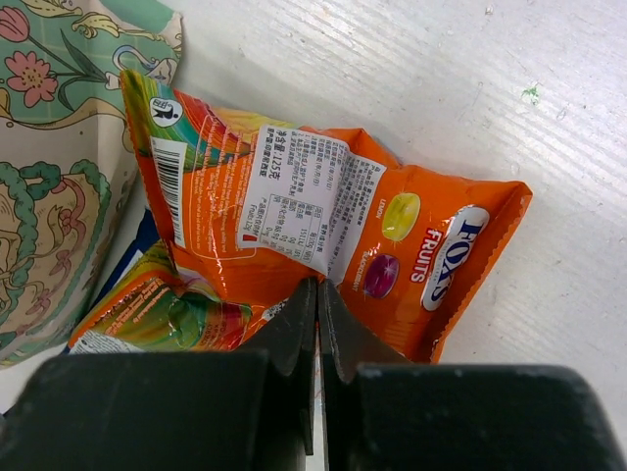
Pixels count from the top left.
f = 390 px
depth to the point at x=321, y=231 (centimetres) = 13.5
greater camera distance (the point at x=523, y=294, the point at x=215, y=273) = point at x=523, y=294
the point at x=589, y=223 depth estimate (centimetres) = 14.4
